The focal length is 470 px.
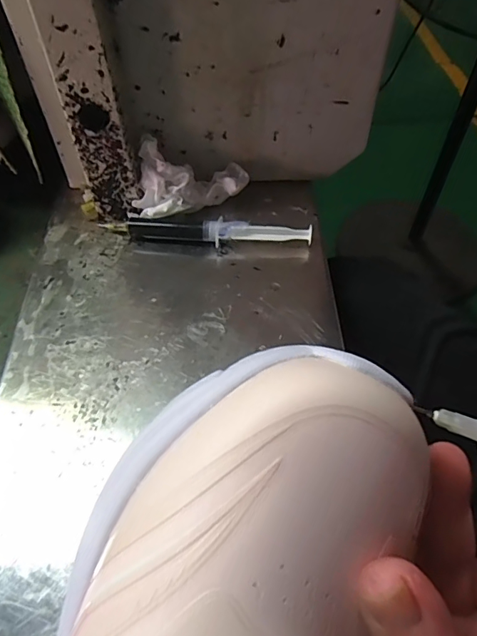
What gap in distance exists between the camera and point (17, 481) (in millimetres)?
275

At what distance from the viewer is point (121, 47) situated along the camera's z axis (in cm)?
33.0

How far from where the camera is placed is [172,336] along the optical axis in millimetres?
333

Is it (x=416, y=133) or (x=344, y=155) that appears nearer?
(x=344, y=155)

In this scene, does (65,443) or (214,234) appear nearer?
(65,443)

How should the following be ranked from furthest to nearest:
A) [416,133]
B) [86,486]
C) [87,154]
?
[416,133] → [87,154] → [86,486]

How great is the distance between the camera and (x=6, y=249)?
0.42 meters

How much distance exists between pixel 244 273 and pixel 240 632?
28.4 cm

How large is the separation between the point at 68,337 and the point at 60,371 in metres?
0.03

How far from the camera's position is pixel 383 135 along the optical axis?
67.22 inches

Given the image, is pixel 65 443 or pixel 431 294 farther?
pixel 431 294

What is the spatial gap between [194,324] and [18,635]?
0.661 ft

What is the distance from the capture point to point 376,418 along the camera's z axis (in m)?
0.12

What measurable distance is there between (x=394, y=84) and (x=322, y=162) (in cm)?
163.8

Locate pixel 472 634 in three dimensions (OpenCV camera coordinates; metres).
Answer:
(0.081, 0.109, 0.164)

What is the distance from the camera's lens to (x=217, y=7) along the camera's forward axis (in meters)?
0.31

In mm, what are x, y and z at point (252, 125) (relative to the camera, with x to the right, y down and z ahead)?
(11, -160, 385)

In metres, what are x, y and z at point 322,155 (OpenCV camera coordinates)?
(0.075, -0.144, 0.411)

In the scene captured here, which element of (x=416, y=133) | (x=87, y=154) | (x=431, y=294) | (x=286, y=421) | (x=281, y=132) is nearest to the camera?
(x=286, y=421)

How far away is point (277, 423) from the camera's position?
0.381 feet

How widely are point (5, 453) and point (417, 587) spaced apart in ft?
0.83

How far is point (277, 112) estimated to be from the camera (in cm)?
37.6

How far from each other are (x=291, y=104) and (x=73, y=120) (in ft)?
0.55
